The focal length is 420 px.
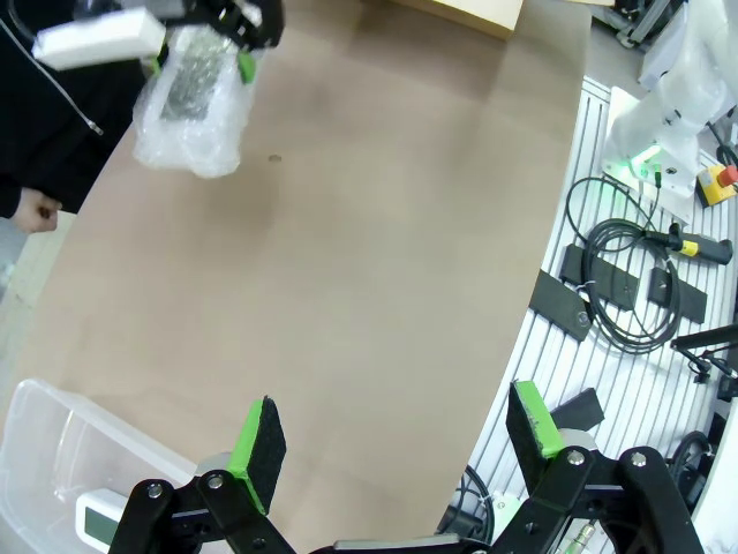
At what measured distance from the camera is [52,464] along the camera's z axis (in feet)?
1.30

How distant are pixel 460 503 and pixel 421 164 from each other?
0.48m

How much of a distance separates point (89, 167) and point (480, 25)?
701 mm

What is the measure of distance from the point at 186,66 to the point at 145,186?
0.866 feet

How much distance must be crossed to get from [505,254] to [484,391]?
0.17 m

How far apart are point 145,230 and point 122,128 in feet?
0.97

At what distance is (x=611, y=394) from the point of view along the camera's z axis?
59.2 centimetres

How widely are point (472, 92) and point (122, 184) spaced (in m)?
0.50

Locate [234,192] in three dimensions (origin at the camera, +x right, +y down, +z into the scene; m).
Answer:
(-0.165, -0.109, 0.492)

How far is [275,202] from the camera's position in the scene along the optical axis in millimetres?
490

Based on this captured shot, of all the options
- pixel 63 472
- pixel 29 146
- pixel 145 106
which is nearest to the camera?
pixel 145 106

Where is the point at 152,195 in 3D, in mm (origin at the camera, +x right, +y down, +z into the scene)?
(-281, -111, 489)

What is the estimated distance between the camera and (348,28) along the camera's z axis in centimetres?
55.6

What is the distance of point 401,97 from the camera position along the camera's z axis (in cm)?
52.9

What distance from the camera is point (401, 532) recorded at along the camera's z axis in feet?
1.35

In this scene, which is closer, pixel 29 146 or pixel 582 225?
pixel 29 146

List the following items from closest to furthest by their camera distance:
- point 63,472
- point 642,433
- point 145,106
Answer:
point 145,106 < point 63,472 < point 642,433

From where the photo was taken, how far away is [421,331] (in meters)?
0.46

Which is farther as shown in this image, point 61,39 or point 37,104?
point 37,104

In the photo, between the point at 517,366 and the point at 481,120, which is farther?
the point at 517,366

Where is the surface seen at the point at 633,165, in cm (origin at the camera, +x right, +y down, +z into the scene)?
(50.2, -21.6, 65.7)

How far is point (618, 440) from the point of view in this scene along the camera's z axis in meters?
0.57

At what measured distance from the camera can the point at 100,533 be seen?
1.151 ft
